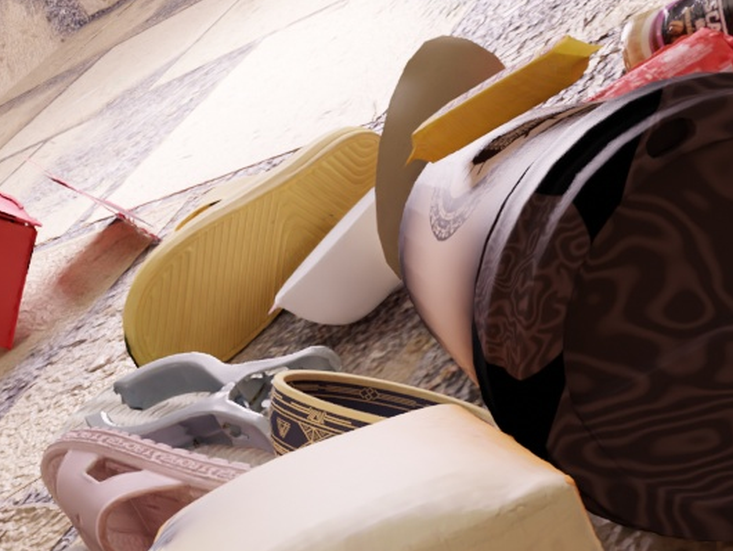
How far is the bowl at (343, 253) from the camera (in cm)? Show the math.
Endpoints: (374, 197), (274, 304)
Physical span ≈ 9.7 cm
Apparent span = sqrt((374 - 274)^2 + (304 - 197)^2) = 146 px
Focal length ≈ 1270 px
Depth = focal length * physical span / apparent span = 1270 * 9.7 / 146 = 84.4 cm
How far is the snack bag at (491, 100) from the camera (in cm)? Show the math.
Endpoints: (409, 154), (598, 47)
Physical span ≈ 9.4 cm
Apparent span = sqrt((598 - 409)^2 + (154 - 47)^2) = 217 px
Depth = focal length * physical span / apparent span = 1270 * 9.4 / 217 = 55.0 cm
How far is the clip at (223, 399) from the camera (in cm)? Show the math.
Endpoints: (75, 425), (340, 364)
Physical span ≈ 15.7 cm
Apparent span = sqrt((340 - 75)^2 + (425 - 364)^2) = 272 px
Depth = focal length * physical span / apparent span = 1270 * 15.7 / 272 = 73.3 cm
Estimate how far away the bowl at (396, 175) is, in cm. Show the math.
Endpoints: (489, 49), (384, 257)
Physical span ≈ 14.3 cm
Apparent span = sqrt((489 - 384)^2 + (257 - 49)^2) = 233 px
Depth = focal length * physical span / apparent span = 1270 * 14.3 / 233 = 77.9 cm
